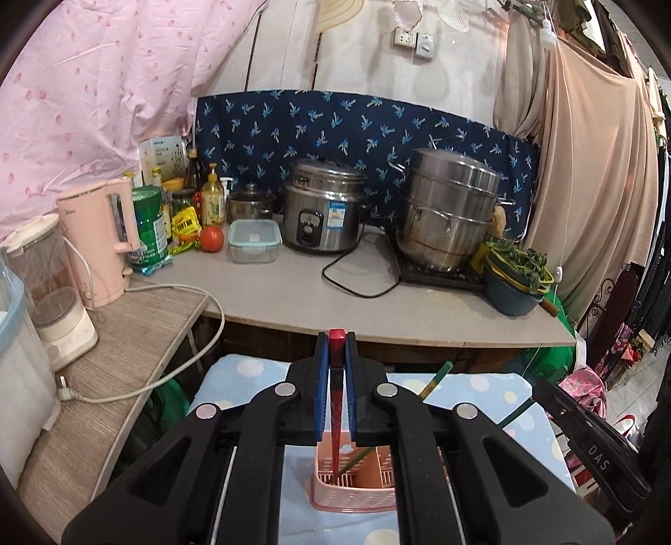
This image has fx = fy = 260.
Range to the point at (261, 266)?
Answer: 67.1 cm.
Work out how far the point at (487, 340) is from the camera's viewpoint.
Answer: 52.3 cm.
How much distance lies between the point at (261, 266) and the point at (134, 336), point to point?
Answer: 38.7 cm.
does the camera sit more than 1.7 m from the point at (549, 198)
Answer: No.
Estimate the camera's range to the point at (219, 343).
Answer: 64.4 cm.
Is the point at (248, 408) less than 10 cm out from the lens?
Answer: Yes.
